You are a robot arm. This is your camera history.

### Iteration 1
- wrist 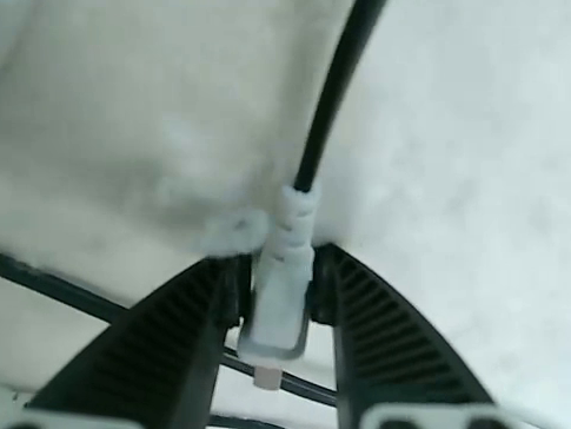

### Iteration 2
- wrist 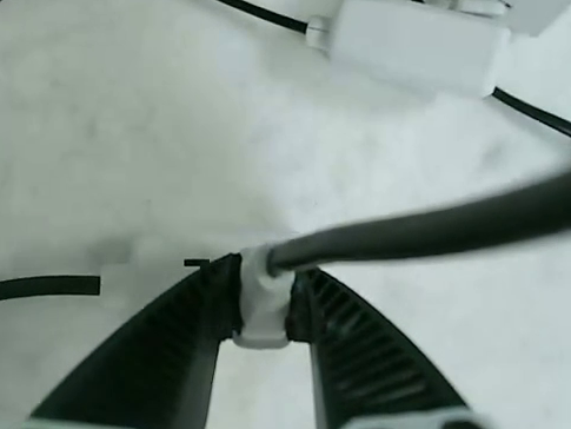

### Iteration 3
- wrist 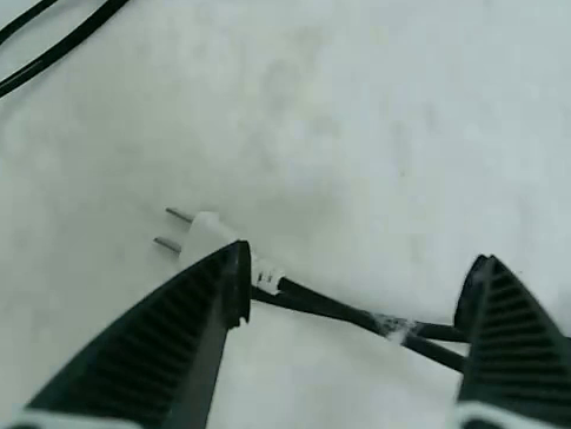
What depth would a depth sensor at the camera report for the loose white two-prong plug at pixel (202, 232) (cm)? 21.2 cm
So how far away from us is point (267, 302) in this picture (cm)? 20.5 cm
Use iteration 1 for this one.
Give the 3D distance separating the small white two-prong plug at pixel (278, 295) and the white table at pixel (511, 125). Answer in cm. 5.9 cm
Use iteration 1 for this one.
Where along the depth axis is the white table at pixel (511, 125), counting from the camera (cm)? 9.5 cm
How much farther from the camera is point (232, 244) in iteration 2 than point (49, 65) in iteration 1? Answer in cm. 8.0 cm
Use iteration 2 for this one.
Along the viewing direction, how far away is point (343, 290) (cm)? 11.9 cm
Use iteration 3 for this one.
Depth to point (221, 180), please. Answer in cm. 21.1 cm
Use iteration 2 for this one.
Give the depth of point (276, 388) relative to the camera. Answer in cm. 16.8 cm
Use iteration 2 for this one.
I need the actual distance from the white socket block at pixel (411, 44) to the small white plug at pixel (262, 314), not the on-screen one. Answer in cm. 8.5 cm
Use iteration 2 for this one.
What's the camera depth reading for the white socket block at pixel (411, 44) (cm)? 14.8 cm
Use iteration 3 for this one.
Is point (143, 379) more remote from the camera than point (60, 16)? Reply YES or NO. NO
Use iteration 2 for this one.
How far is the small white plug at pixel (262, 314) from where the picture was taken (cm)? 12.5 cm
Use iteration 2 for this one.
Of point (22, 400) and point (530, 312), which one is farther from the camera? point (530, 312)
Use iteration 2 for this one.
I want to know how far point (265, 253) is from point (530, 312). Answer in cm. 11.3 cm
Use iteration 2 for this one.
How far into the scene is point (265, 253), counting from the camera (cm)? 11.9 cm
